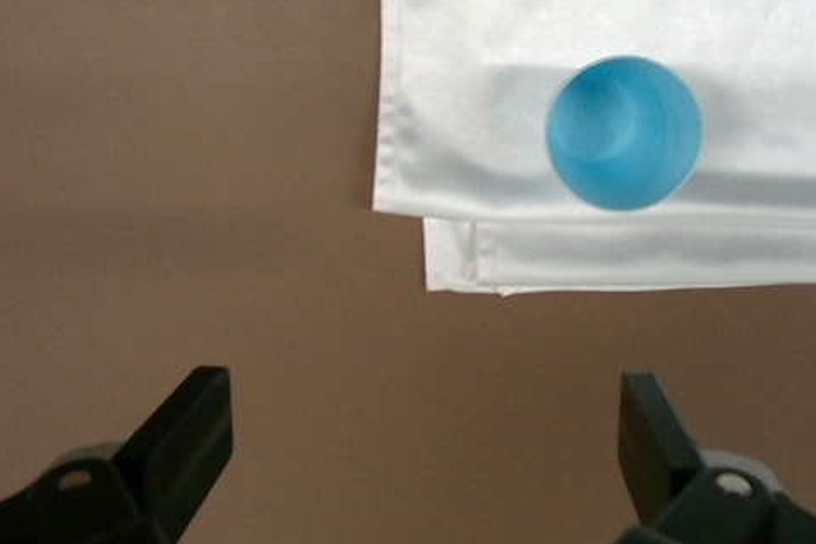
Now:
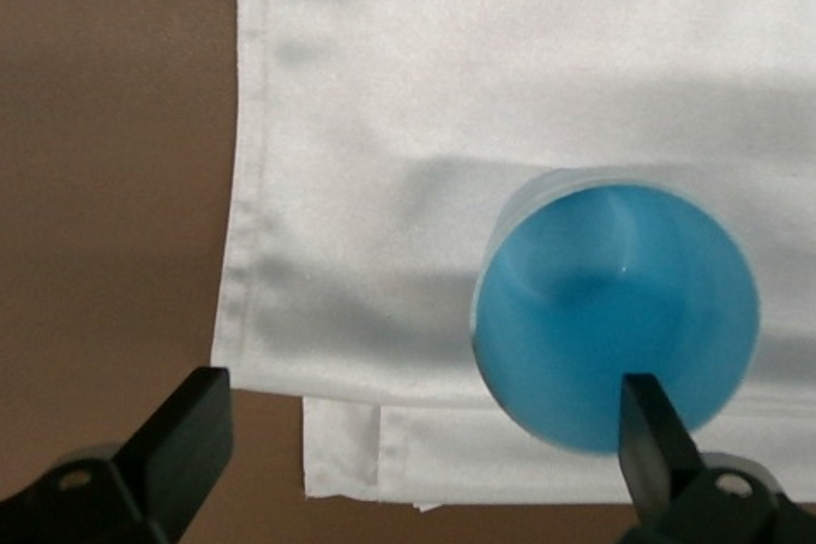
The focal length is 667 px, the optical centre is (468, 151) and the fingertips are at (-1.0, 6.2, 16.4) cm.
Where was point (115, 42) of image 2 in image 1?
out of view
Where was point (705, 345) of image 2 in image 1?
[674, 159]
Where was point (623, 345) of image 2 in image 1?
[629, 172]
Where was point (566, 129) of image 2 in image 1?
[590, 45]
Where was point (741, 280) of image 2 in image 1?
[694, 120]
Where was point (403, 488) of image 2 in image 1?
[493, 277]
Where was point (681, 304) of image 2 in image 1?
[663, 144]
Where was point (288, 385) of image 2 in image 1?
[421, 209]
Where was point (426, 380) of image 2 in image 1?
[506, 205]
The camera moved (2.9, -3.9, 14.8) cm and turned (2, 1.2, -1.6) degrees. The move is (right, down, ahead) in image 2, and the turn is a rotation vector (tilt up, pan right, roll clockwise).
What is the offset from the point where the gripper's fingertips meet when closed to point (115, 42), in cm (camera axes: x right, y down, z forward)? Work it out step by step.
Match in image 1: out of view, so can't triangulate
Depth by eye: about 24.6 cm
Right of the camera = (x - centre x) * depth / focal length = (115 - 468) * 24.6 / 667 = -13.0 cm
Down from the camera = (y - centre y) * depth / focal length = (42 - 151) * 24.6 / 667 = -4.0 cm
From the fingertips = (right, down, depth) - fingertips = (-13.0, -4.0, 24.6) - (-1.0, 6.2, 16.4) = (-12.0, -10.2, 8.2) cm
Is that point where the fingertips would close? no
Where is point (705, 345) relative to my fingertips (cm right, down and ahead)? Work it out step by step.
Match in image 1: (674, 159)
Lens distortion: small
Corrected for the turn = (674, 159) rotated by (-2, -1.2, 1.6) degrees = (658, 188)
Parallax in y = 188 - 345 = -157 px
Pixels from centre = 188 - 151 = 37 px
Depth = (focal length * move down - pixels from centre * move ahead) / parallax = (667 * (-3.9) - 37 * 14.8) / (-157) = (-2601.3 - 547.6) / (-157) = -3148.9 / (-157) = 20.1 cm
Right of the camera = (x - centre x) * depth / focal length = (705 - 468) * 20.1 / 667 = 7.1 cm
Down from the camera = (y - centre y) * depth / focal length = (345 - 151) * 20.1 / 667 = 5.8 cm
From the fingertips = (right, down, depth) - fingertips = (7.1, 5.8, 20.1) - (-1.0, 6.2, 16.4) = (8.1, -0.4, 3.7) cm
Is that point where the fingertips would close? no
